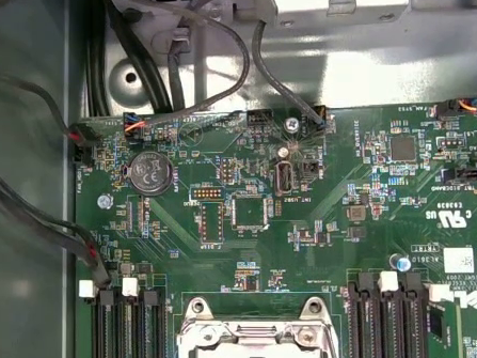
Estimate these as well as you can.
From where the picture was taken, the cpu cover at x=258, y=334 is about 19.6 cm away.
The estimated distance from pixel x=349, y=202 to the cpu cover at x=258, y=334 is 7.5 cm.
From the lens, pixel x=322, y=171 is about 21.0 cm away.
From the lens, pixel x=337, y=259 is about 20.5 cm away.
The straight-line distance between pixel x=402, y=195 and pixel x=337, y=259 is 4.3 cm.
